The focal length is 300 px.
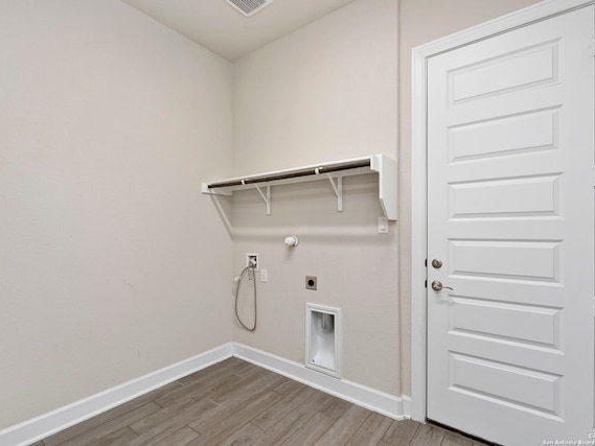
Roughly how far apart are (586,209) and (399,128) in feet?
3.55

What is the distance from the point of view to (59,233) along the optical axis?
75.2 inches

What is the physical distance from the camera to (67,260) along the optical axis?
194 centimetres

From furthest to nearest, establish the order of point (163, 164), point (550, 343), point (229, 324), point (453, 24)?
1. point (229, 324)
2. point (163, 164)
3. point (453, 24)
4. point (550, 343)

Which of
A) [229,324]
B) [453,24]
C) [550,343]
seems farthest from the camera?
[229,324]

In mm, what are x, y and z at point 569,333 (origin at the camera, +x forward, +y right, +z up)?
(1512, 1389, -567)

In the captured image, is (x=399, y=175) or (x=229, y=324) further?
(x=229, y=324)

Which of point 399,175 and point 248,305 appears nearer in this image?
point 399,175

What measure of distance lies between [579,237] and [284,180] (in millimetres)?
1816

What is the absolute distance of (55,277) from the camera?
189 cm

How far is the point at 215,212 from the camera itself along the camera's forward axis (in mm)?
2865

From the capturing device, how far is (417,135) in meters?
1.94

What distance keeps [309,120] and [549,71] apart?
4.99 ft

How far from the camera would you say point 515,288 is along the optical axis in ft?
5.40

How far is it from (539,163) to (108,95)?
2765 millimetres

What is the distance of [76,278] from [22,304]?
29 cm

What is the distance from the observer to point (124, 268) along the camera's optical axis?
222cm

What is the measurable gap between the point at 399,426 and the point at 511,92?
2.11 metres

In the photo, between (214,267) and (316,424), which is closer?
(316,424)

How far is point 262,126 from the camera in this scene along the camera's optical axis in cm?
277

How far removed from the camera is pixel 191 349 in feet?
8.62

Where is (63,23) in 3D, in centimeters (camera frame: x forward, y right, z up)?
(193, -152, 130)

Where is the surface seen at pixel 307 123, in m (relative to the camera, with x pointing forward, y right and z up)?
(2.46, 0.09, 0.82)
